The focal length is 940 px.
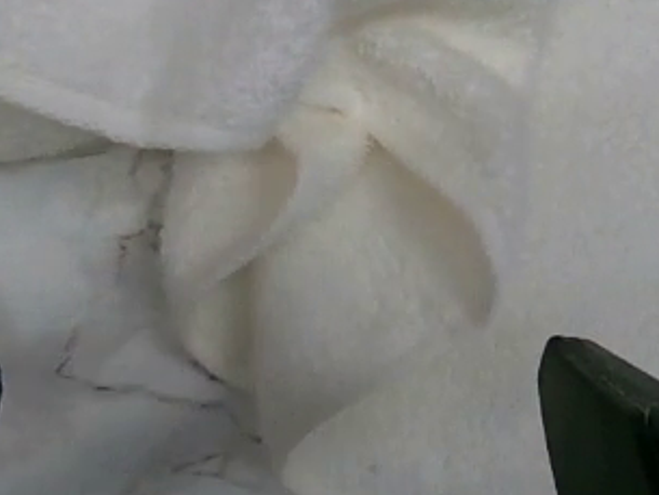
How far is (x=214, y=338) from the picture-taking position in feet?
0.692

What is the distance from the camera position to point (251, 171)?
7.94 inches

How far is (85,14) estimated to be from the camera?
0.562ft

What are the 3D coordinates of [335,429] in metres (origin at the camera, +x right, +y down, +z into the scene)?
(0.001, 0.041, 0.214)

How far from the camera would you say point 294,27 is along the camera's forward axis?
0.172m

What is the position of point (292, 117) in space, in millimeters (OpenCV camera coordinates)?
(-8, -28, 206)

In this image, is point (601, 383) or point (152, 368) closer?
point (601, 383)

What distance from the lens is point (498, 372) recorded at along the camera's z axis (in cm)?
22.0

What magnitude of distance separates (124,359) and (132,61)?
74 millimetres

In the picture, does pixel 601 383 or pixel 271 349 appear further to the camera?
pixel 271 349

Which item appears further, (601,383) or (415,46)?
(415,46)

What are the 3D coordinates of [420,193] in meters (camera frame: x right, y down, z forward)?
(0.020, -0.012, 0.209)

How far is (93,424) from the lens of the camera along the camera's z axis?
211 mm

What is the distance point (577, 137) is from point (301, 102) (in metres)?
0.071

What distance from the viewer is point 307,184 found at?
201mm

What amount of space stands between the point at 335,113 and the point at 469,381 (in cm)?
6.9

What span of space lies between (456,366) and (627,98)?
0.263 ft

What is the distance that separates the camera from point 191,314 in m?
0.208

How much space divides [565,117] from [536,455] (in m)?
0.082

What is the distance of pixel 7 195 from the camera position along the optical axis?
8.38 inches
